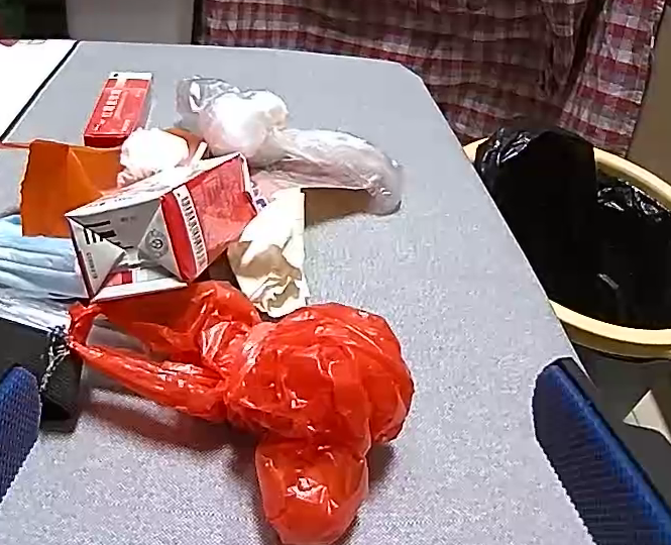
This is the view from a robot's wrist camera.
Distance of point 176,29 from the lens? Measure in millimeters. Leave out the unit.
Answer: 807
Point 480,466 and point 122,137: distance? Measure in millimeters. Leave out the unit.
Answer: 298
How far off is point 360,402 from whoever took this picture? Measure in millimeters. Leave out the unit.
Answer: 215
